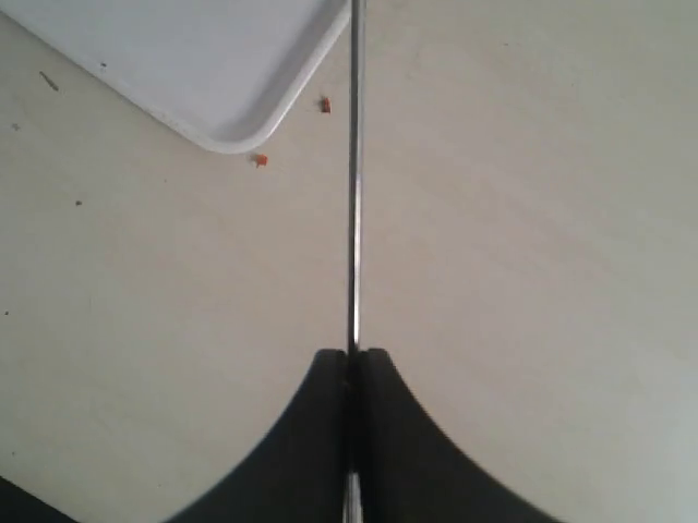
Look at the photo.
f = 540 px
Input: Find the depth of the rod located at (353, 163). Report lengths in inches.
Output: 11.8in
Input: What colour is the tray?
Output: White
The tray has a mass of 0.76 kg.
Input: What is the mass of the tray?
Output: 0.76 kg
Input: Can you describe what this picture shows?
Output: A thin shiny metal rod extends up from dark gripper fingers above a pale surface, with the corner of a white tray at the top left and a few small bits scattered around.
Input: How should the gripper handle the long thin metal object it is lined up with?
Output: Grip it firmly and move it slowly, so that it doesn't swing or knock into anything.
Input: The spot at (321, 94) — depth, in inches?
Output: 11.8in
